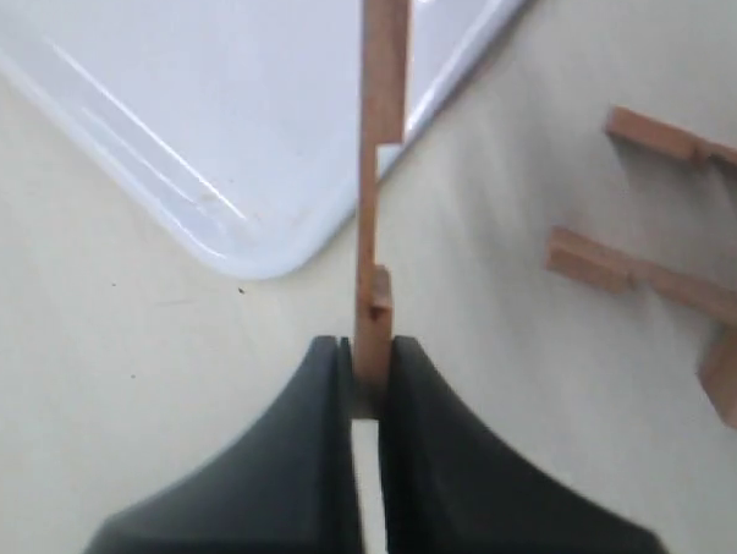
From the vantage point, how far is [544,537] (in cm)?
5.5

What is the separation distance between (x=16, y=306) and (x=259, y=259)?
0.378ft

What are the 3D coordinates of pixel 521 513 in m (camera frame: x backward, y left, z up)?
(-0.061, -0.015, -0.023)

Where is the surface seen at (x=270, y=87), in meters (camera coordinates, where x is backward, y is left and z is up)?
(-0.182, 0.030, 0.058)

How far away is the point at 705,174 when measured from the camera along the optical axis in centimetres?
15.3

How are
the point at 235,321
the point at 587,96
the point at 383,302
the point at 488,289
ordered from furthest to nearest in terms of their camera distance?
the point at 235,321 > the point at 488,289 > the point at 587,96 > the point at 383,302

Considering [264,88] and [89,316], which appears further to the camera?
[89,316]

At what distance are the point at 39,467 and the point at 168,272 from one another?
11.5 centimetres

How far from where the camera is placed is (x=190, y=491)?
0.07m

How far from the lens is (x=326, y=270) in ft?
0.64

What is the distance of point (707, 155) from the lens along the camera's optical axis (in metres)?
0.15

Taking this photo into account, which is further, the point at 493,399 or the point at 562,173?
the point at 493,399

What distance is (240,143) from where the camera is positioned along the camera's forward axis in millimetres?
190

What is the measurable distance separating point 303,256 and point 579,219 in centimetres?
8.2

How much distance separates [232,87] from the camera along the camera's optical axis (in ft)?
0.61

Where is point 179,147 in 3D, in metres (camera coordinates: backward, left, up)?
(-0.198, 0.062, 0.043)

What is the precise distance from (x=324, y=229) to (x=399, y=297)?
0.03 meters

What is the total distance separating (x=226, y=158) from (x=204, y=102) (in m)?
0.02

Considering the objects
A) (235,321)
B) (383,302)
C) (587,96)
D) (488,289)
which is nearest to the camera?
(383,302)

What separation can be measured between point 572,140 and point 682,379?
7.2 centimetres

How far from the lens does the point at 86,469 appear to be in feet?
0.82

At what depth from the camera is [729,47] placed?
144 mm

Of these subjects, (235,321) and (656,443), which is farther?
(235,321)
